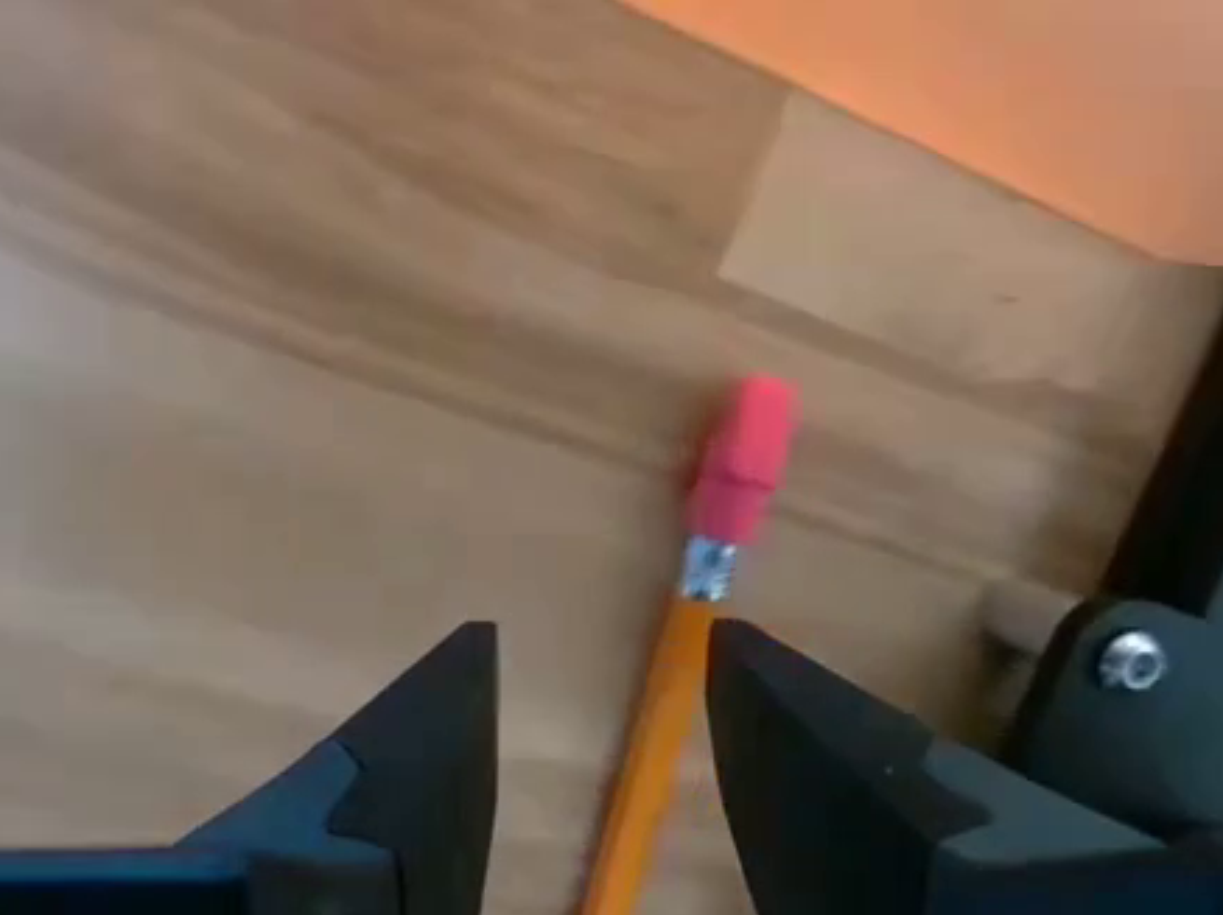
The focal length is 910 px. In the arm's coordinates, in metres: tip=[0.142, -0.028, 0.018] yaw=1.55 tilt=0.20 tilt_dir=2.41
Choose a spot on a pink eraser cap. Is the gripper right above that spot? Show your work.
Pink eraser cap: pixel (751, 440)
Where the gripper would land: (565, 571)
Offset right in the image ≈ 0.029 m
Offset up in the image ≈ 0.022 m
Image right, in the arm's axes = (cos(yaw), sin(yaw)) = (cos(1.55), sin(1.55)) = (0.021, 1.000)
Image up, in the arm's axes = (-sin(yaw), cos(yaw)) = (-1.000, 0.021)
Move = offset right × image right + offset up × image up = 0.029 × (0.021, 1.000) + 0.022 × (-1.000, 0.021) = (-0.021, 0.029) m
Goal = tip + move = (0.142, -0.028) + (-0.021, 0.029) = (0.121, 0.001) m
Length of the move = √((-0.021)² + 0.029²) = 0.036 m
Lined up (within 0.02 m)? 0.036 ≥ 0.02, so no
